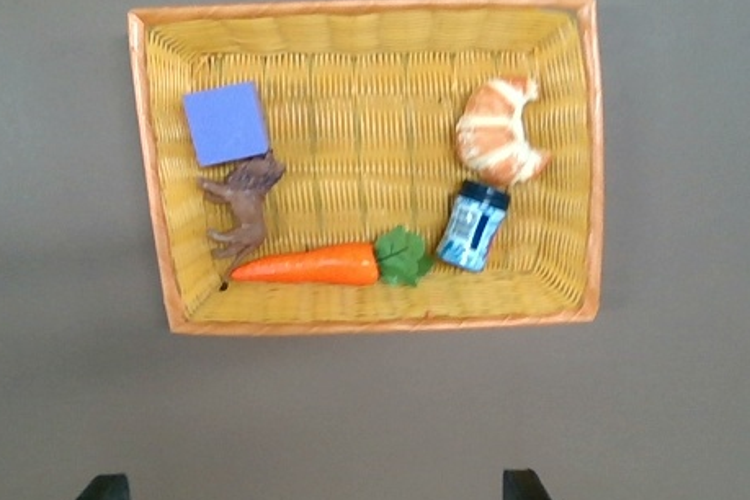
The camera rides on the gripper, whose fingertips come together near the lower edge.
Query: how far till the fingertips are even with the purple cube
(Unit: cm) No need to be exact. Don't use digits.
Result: Thirty-nine centimetres.
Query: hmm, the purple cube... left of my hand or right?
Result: Left.
